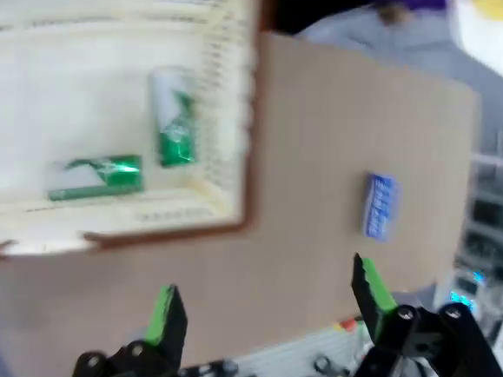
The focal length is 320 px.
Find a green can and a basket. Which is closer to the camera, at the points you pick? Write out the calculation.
Green can: pixel (172, 83), depth ≈ 39.2 cm
Basket: pixel (65, 51), depth ≈ 34.9 cm
Depths: 34.9 < 39.2
Answer: basket
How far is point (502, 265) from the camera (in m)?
1.845
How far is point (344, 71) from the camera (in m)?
0.531
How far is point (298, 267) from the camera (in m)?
0.574
